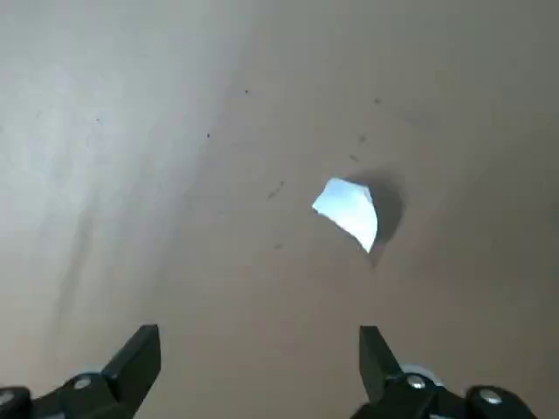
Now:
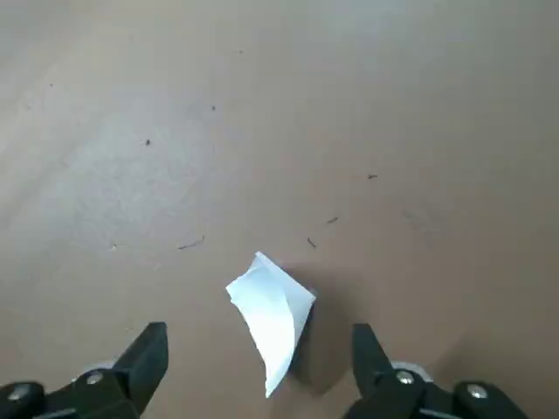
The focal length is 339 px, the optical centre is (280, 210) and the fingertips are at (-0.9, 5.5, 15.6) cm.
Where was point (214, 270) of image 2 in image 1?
[299, 199]
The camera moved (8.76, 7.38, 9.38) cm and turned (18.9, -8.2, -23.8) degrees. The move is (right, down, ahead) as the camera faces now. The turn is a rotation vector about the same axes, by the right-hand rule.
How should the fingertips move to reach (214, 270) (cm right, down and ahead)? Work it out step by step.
Same point in image 1: (299, 199)
Lens distortion: small
Without the rotation = (299, 199) rotated by (-18.9, 8.2, 23.8) degrees = (328, 332)
Parallax in x = 328 - 214 = 114 px
Pixels from centre = 328 - 280 = 48 px
Depth = (focal length * move right - pixels from centre * move ahead) / parallax = (339 * 8.76 - 48 * 9.38) / 114 = (2969.64 - 450.24) / 114 = 2519.4 / 114 = 22.1 cm
Right of the camera = (x - centre x) * depth / focal length = (214 - 280) * 22.1 / 339 = -4.3 cm
Down from the camera = (y - centre y) * depth / focal length = (270 - 210) * 22.1 / 339 = 3.9 cm
From the fingertips = (right, down, depth) - fingertips = (-4.3, 3.9, 22.1) - (-0.9, 5.5, 15.6) = (-3.4, -1.6, 6.5) cm
Would the fingertips close on that exact spot? no
